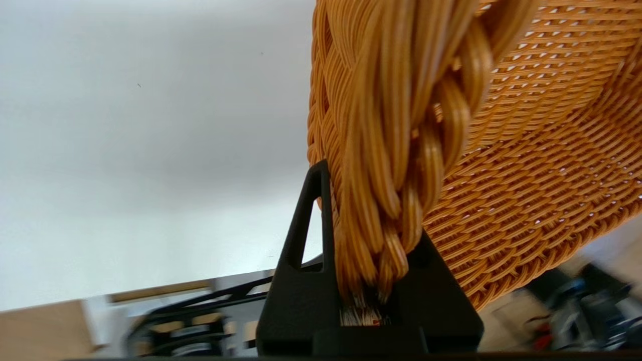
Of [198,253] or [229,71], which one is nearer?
[229,71]

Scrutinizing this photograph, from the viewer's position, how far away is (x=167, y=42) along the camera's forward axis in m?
0.252

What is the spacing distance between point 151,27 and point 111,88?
0.190 ft

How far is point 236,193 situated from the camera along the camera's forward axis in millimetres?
337

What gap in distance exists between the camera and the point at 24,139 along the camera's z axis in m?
0.248

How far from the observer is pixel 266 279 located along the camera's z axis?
41.4cm

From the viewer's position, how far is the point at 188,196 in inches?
12.55

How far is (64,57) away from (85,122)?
4.9 cm

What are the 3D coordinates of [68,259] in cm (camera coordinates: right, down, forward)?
(-24.5, 7.1, 30.5)

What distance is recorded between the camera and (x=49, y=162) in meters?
0.262

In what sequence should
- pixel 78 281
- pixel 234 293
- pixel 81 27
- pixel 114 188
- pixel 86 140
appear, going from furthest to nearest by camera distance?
pixel 234 293, pixel 78 281, pixel 114 188, pixel 86 140, pixel 81 27

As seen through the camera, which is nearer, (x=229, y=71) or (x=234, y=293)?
(x=229, y=71)

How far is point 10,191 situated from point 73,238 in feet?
0.203

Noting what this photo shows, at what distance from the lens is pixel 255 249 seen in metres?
0.380

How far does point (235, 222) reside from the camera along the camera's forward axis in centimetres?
35.3

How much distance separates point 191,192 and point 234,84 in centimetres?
11.4

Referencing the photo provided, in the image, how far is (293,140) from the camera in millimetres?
332

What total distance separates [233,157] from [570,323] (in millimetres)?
654

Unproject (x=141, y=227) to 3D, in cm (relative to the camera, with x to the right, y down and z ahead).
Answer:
(-18.1, 4.2, 31.6)

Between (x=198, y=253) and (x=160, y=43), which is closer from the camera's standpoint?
(x=160, y=43)

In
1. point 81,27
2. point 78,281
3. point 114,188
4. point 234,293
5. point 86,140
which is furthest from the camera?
point 234,293

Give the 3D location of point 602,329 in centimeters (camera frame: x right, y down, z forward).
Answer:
(47.2, 24.7, 54.9)

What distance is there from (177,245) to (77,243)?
8.6cm
